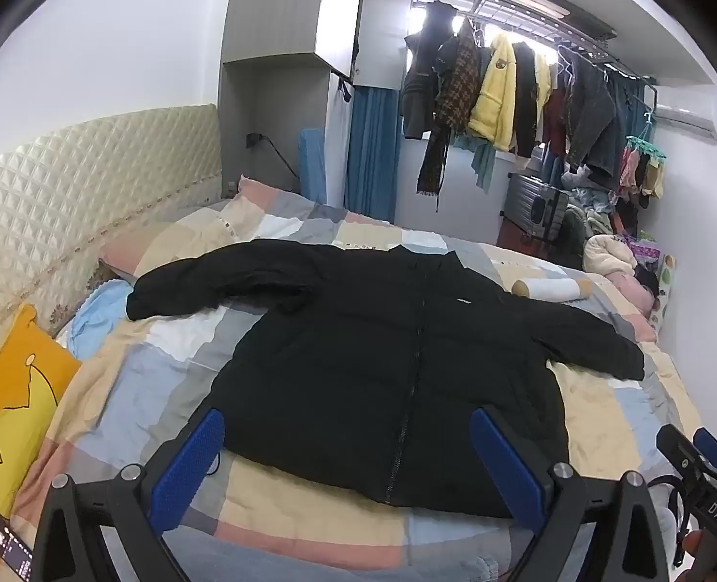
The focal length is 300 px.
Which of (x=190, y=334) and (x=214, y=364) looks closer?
(x=214, y=364)

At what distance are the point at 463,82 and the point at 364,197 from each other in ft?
4.59

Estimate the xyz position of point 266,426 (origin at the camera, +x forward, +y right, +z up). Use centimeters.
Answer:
(32.8, -11.5, -16.6)

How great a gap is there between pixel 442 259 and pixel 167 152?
1039mm

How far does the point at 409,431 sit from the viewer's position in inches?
13.60

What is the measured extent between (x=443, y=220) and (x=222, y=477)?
8.481 ft

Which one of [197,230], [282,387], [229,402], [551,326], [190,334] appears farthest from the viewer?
[197,230]

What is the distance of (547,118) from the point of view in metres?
1.38

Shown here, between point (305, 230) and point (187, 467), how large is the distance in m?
1.00

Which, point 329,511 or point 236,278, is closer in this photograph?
point 329,511

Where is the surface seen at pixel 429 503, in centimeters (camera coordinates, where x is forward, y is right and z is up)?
(27.5, 8.6, -24.5)

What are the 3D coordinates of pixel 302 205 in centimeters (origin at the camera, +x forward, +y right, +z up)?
(118.5, -22.9, 35.9)

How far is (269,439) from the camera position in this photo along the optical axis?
0.32m

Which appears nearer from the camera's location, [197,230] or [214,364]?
[214,364]

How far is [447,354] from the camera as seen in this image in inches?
20.03

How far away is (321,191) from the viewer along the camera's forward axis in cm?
149.8

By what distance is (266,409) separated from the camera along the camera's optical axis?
1.133 feet

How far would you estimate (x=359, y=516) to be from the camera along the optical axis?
0.29 metres

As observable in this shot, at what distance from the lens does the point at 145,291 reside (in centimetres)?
54.6

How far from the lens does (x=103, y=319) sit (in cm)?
53.0

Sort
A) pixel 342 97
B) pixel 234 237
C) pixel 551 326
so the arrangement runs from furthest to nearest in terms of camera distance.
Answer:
pixel 342 97, pixel 234 237, pixel 551 326

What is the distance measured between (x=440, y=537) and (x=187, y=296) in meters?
0.65

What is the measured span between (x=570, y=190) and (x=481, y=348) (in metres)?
2.24
